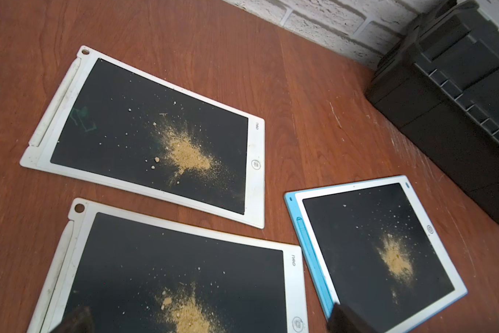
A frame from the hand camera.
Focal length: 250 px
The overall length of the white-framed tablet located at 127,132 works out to 9.9 inches.
